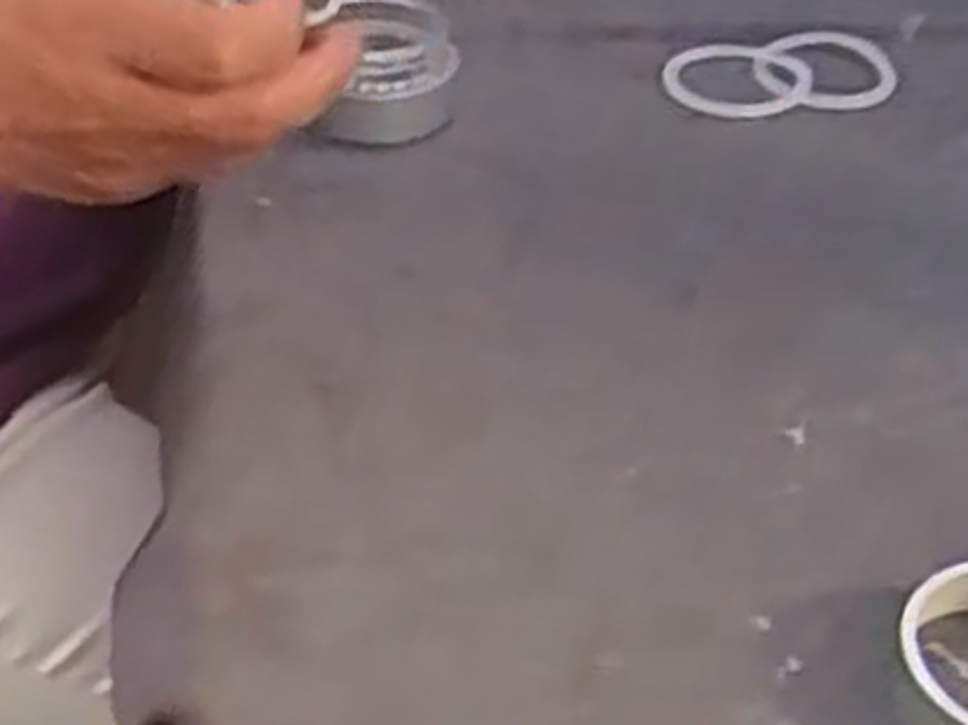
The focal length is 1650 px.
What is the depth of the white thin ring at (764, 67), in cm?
63.3
